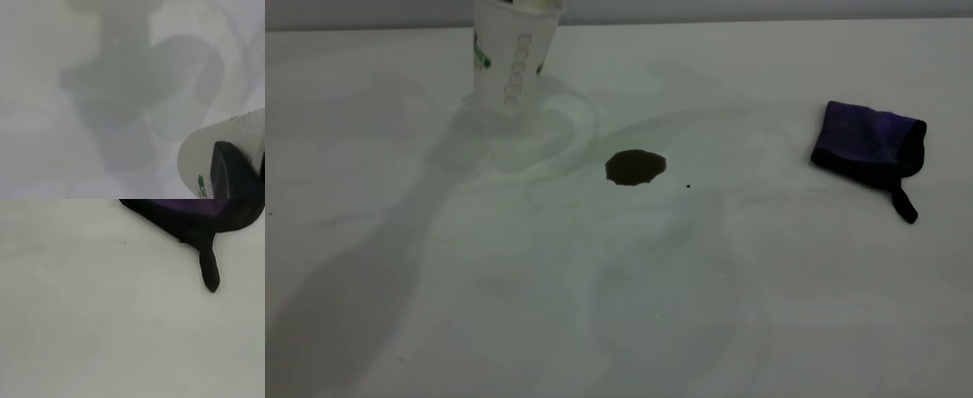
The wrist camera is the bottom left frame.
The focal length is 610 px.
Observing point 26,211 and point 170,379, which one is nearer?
point 170,379

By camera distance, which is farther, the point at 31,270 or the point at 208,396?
the point at 31,270

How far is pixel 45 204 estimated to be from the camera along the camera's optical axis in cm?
57.4

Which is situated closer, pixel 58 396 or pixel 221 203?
pixel 58 396

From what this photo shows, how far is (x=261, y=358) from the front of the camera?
1.644 feet

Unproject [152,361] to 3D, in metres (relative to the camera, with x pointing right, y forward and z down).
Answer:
(0.016, 0.502, 0.051)

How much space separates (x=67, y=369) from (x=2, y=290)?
93 mm

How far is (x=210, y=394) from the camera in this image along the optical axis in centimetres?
48.8

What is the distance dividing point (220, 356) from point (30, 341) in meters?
0.156

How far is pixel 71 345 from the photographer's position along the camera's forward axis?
509mm

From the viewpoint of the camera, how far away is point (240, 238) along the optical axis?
1.820ft

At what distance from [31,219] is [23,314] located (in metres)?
0.096

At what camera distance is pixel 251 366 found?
19.61 inches

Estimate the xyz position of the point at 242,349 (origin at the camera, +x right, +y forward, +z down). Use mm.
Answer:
(91, 505, 42)

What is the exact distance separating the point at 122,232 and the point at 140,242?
0.065 feet

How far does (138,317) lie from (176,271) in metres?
0.056

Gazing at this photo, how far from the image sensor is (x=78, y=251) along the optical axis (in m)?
0.550

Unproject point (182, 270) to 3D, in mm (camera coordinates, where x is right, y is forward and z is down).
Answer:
(45, 540, -25)

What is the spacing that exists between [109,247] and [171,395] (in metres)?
0.148

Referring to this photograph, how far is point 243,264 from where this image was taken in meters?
0.542

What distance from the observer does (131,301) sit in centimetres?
52.6
